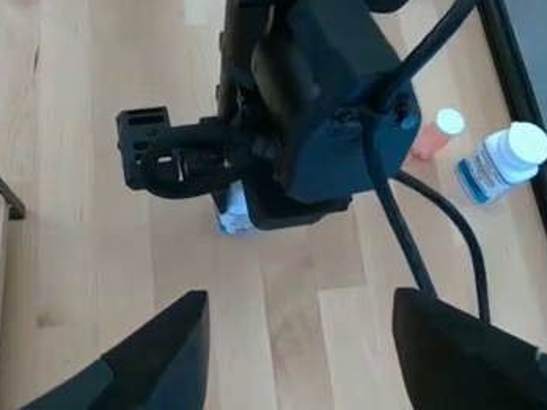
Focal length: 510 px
Input: Which way should the camera pan to push the small pinkish bottle located at (445,126) further from the centre of the view, right or left?
Output: left
Input: Which side of the small pinkish bottle located at (445,126) would you tap to send it away from the middle of the picture, right or left?
Output: left
